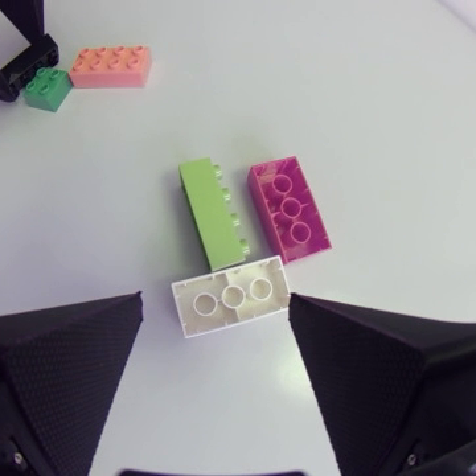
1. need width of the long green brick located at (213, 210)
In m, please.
0.021 metres
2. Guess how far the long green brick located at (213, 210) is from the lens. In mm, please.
164 millimetres
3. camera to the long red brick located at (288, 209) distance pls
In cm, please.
18.3 centimetres
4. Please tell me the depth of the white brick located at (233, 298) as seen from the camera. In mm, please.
163 millimetres
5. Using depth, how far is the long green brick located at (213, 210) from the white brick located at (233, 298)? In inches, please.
1.9 inches
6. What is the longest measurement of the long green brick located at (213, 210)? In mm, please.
63 millimetres
